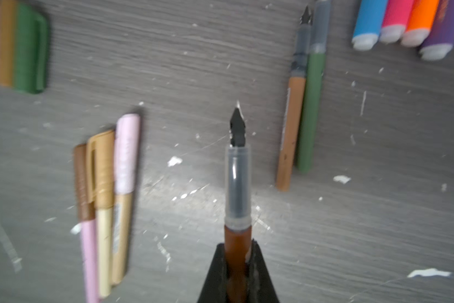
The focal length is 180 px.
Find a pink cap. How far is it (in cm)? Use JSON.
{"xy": [128, 122], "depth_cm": 13.6}
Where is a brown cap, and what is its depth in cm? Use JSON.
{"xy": [84, 206], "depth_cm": 14.6}
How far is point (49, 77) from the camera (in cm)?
14.4
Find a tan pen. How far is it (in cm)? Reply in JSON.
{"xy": [99, 153], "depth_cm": 13.9}
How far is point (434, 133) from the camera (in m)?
0.14
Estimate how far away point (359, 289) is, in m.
0.16
